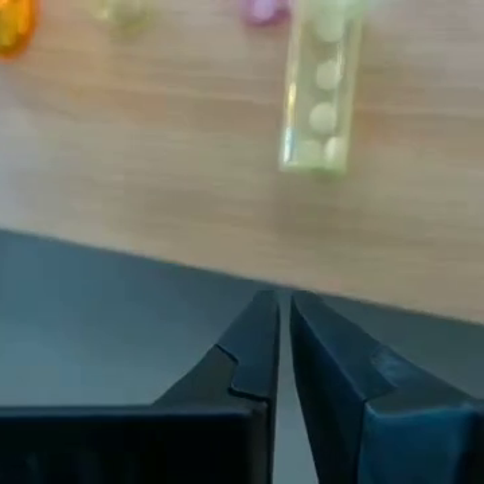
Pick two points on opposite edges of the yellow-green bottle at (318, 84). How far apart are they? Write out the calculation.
Physical size ≈ 2.5 cm
Opposite edges: (285, 81), (354, 88)
Size in pixels = √((354 − 285)² + (88 − 81)²) = 69 px
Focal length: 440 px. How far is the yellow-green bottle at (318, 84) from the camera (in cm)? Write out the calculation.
Depth = focal length × physical size / size in pixels = 440 × 2.5 / 69 = 15.9 cm
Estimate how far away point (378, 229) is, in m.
0.146
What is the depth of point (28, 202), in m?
0.198
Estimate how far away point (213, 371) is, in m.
0.066
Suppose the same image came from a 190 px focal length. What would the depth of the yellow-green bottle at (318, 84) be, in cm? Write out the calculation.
Depth = focal length × physical size / size in pixels = 190 × 2.5 / 69 = 6.9 cm
